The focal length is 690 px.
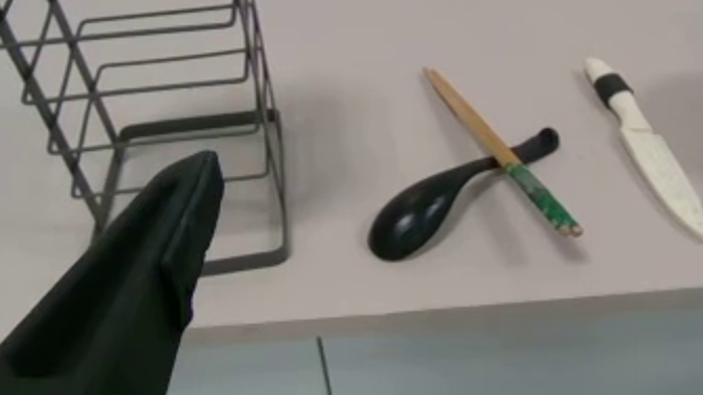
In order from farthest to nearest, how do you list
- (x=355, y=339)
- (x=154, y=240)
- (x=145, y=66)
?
1. (x=145, y=66)
2. (x=355, y=339)
3. (x=154, y=240)

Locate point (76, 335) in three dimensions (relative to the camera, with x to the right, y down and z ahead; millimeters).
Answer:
(-35, 18, 93)

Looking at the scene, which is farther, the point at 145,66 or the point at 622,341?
the point at 145,66

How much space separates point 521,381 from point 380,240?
0.459 feet

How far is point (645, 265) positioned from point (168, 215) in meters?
0.34

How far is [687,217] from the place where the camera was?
1.330 feet

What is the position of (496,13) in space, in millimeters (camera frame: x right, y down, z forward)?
(136, -173, 639)

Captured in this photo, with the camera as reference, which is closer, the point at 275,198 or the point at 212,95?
the point at 275,198

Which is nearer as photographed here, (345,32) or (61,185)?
(61,185)

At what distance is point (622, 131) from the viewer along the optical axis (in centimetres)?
47.5

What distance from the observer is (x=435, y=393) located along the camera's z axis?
448 mm

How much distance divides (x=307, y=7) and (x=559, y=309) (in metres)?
0.42

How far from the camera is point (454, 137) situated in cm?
49.5

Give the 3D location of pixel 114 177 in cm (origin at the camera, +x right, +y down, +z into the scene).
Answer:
(-16.1, -1.3, 48.8)

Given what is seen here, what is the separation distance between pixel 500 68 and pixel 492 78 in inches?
0.78

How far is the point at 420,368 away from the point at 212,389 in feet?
0.43

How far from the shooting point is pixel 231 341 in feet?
1.28

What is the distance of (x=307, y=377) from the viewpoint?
0.43 metres

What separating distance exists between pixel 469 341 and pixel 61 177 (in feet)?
0.99

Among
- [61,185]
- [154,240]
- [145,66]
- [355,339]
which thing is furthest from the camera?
[145,66]

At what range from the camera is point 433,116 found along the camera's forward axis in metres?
0.52

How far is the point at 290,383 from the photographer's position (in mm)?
434

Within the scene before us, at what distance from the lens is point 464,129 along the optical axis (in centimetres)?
50.3
